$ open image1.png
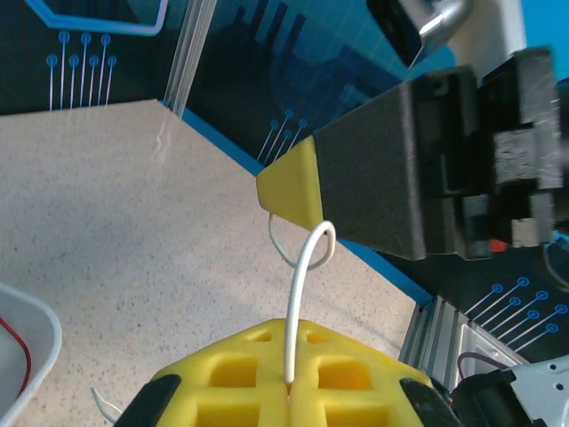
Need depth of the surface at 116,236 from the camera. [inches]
18.3 in, roughly.
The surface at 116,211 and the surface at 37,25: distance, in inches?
About 11.9 in apart.
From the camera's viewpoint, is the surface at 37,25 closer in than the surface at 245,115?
Yes.
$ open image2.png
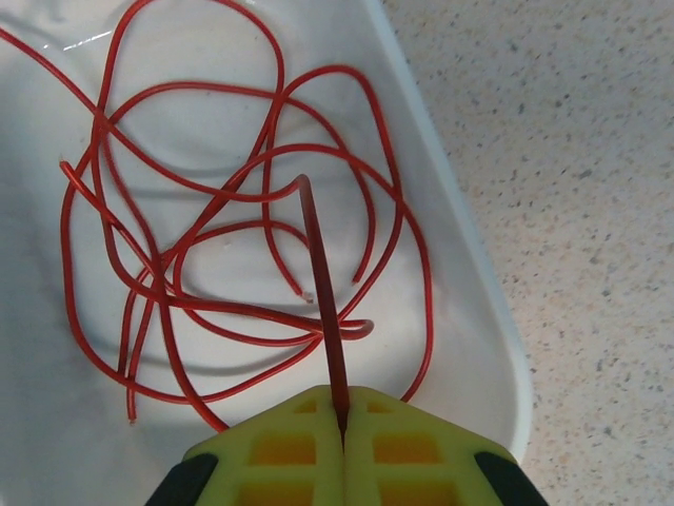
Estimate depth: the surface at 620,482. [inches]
The camera is 7.9 in from the surface at 620,482.
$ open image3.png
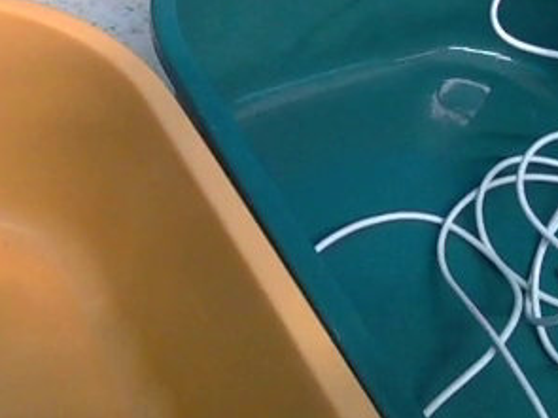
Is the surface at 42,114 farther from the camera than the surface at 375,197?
No.
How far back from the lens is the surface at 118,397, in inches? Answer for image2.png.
Depth: 6.8 in.
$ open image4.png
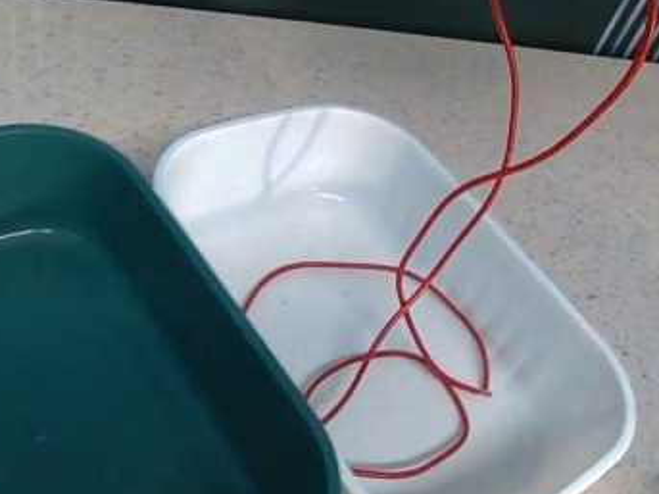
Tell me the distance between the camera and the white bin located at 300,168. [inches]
That's 17.6 in.
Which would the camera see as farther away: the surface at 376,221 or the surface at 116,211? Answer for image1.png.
The surface at 116,211 is more distant.
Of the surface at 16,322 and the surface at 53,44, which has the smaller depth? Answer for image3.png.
The surface at 53,44 is closer to the camera.
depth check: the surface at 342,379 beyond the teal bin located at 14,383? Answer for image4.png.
Yes.
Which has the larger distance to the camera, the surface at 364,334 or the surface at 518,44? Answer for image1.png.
The surface at 364,334 is further away.
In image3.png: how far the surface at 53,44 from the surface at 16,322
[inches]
The distance is about 2.6 in.
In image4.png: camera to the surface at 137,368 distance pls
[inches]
13.9 in, roughly.
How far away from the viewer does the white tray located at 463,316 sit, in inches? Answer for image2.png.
The camera is 6.0 in from the white tray located at 463,316.
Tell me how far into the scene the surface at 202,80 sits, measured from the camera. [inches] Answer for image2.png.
Estimated at 7.4 in.
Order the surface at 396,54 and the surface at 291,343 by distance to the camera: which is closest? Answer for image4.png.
The closer one is the surface at 291,343.
